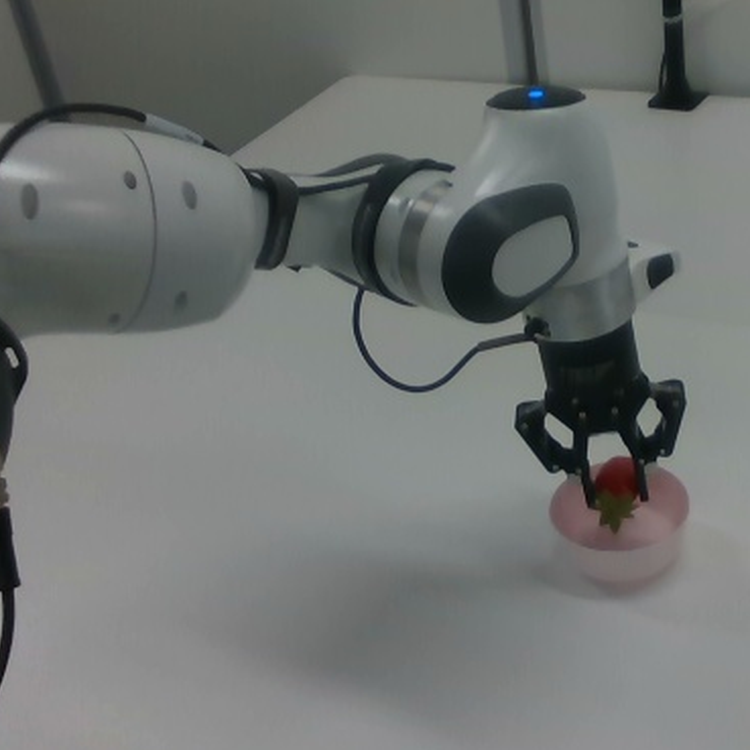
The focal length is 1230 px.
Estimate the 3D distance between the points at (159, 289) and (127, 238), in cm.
3.3
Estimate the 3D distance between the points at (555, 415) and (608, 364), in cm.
7.6
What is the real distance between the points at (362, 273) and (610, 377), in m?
0.203
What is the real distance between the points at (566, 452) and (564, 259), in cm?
23.1
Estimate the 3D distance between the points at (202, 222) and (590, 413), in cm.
41.7
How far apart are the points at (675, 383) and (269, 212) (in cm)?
35.5
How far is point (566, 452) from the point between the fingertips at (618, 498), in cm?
6.3
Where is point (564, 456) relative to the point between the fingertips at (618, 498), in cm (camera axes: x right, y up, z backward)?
-4.7, 3.7, 2.3
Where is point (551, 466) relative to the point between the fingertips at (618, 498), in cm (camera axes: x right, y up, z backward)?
-5.7, 3.0, 2.9
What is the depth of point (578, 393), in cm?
92.9
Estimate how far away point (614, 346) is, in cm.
91.4
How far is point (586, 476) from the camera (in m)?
1.001
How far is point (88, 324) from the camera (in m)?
0.630
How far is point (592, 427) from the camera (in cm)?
97.6
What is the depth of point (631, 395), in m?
0.958
